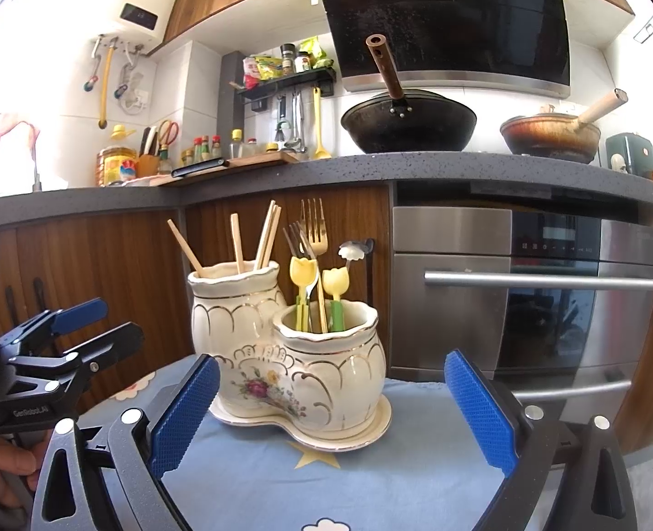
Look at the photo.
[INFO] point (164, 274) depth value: 567 mm.
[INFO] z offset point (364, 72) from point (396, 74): 440 mm.
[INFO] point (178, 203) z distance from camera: 569 mm.
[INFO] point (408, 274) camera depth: 457 mm.
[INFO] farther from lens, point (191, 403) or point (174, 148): Point (174, 148).
